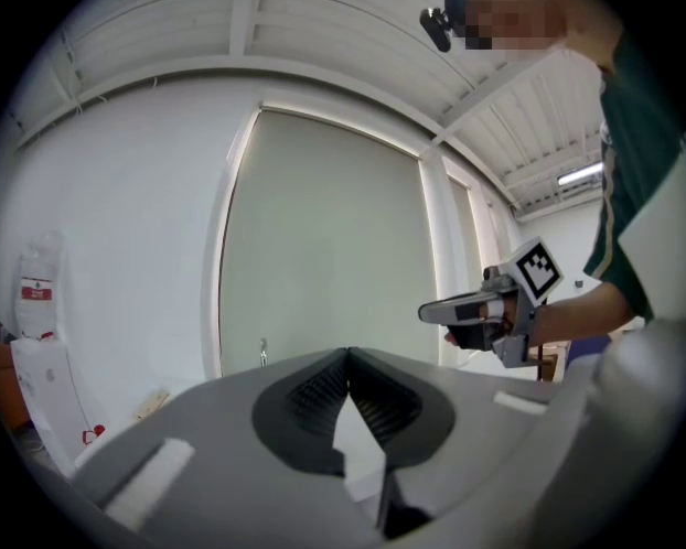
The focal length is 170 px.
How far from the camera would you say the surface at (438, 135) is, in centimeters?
Maybe 124.7 cm.
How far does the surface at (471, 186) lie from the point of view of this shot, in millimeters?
Estimated at 1803 mm.
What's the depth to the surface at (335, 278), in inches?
Roughly 37.4 in.
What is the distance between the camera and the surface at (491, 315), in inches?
Close to 6.5 in.
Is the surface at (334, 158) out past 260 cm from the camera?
No.
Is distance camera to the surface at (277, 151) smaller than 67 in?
Yes.
